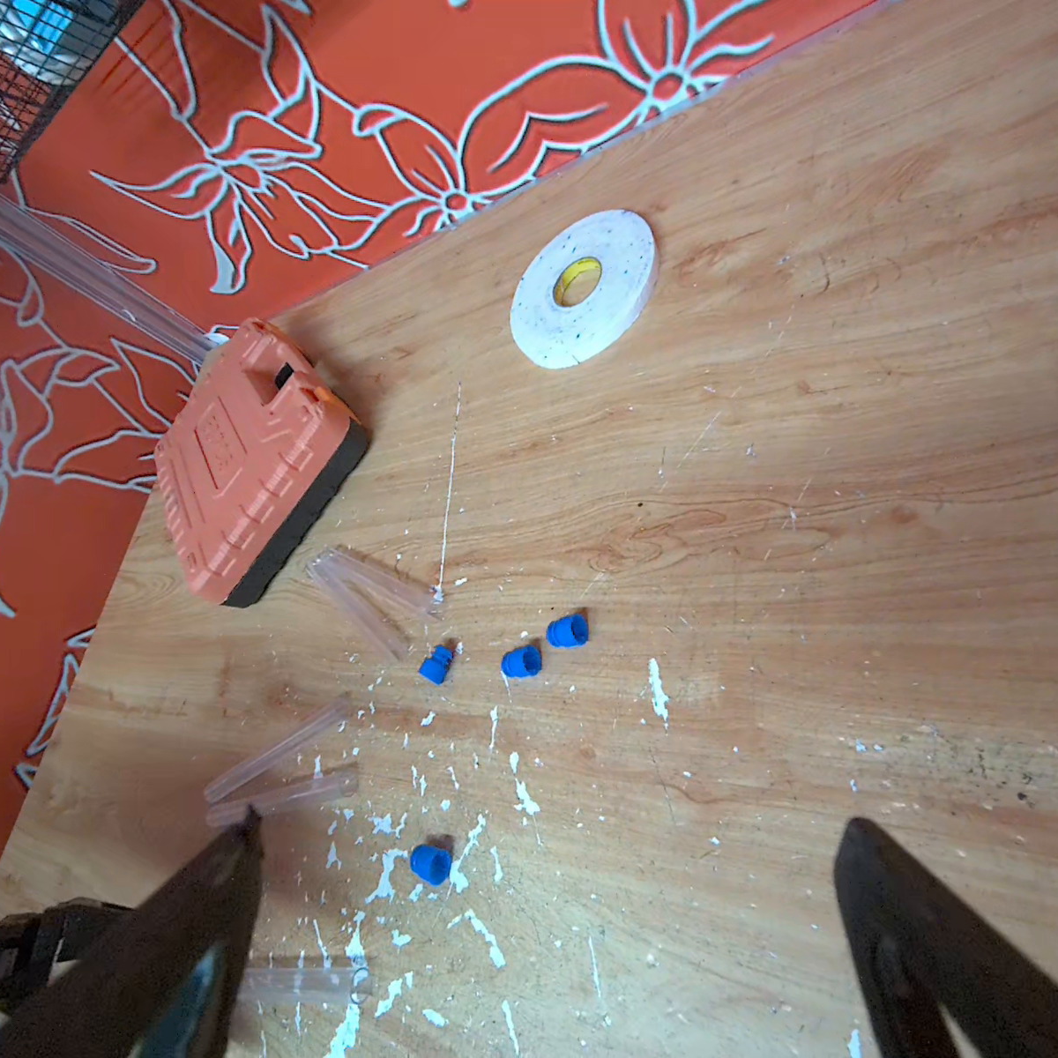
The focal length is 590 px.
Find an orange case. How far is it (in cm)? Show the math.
Location: (255, 457)
Opposite edges: (179, 557), (314, 370)
Size in the image = √((314 − 179)² + (557 − 370)²) = 231 px
Real size ≈ 19.3 cm
Distance = focal length × real size ÷ size in the image = 590 × 19.3 ÷ 231 = 49.3 cm
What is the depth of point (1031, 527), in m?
0.238
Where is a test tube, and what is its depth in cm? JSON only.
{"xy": [325, 718], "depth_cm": 42.1}
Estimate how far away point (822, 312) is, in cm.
32.9
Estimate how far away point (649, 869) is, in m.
0.268
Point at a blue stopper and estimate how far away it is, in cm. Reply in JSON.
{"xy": [566, 633], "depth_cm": 32.4}
